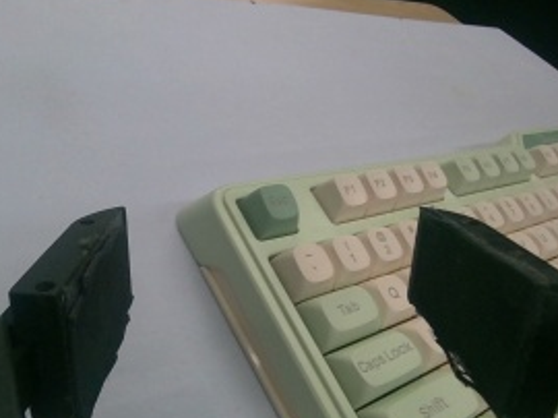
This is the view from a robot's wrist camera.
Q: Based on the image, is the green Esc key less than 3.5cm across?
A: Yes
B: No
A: A
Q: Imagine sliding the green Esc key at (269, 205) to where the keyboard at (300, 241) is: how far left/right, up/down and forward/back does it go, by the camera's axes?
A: Right: 1.3cm, down: 1.3cm, forward: 0.7cm
